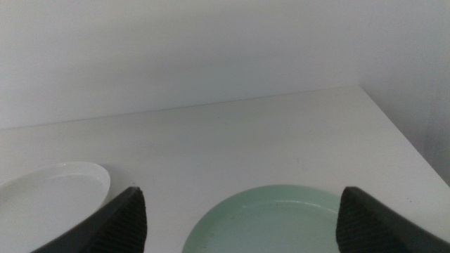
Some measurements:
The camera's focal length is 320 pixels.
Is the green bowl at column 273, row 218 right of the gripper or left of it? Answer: right
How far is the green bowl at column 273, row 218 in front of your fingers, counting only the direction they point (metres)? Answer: about 0.186 m
